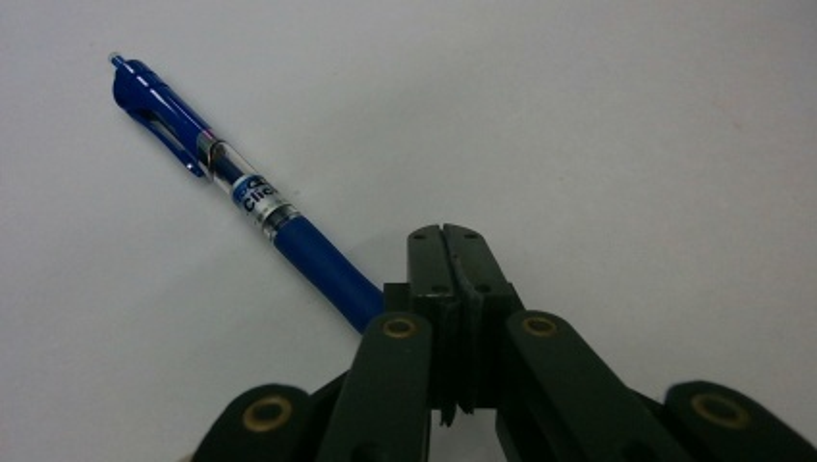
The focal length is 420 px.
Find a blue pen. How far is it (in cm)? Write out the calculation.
Position in the image: (145, 97)
Edge pixels: (231, 199), (256, 173)
Size in the image = sqrt((256 - 231)^2 + (199 - 173)^2) = 36 px
Real size: about 1.1 cm
Depth = focal length * real size / size in the image = 420 * 1.1 / 36 = 12.8 cm
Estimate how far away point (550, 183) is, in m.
0.130
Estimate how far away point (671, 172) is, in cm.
13.0
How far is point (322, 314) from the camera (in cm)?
11.7
